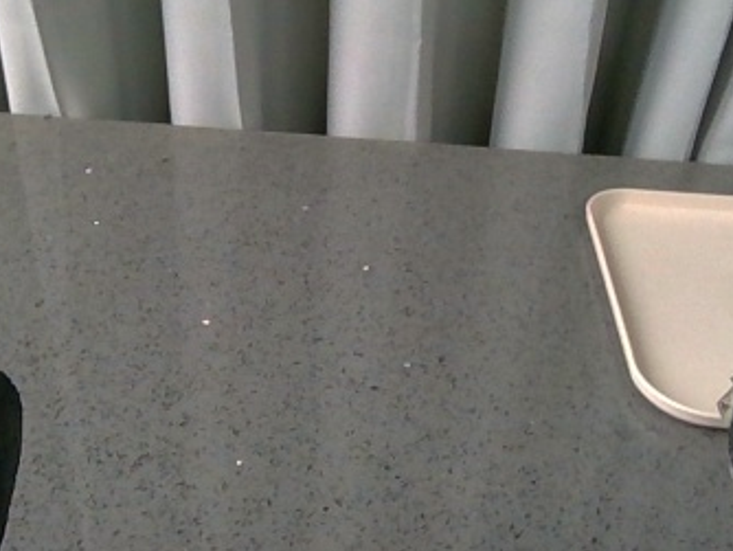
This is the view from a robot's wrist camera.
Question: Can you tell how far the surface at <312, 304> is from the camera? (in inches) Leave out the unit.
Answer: 20.2

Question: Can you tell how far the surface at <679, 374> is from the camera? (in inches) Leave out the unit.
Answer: 19.0

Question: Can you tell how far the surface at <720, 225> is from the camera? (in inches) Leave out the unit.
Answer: 24.0

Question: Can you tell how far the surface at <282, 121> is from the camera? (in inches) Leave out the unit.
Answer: 28.3

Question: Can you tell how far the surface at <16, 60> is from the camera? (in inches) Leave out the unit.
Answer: 26.2

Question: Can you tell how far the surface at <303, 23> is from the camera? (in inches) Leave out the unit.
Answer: 26.4

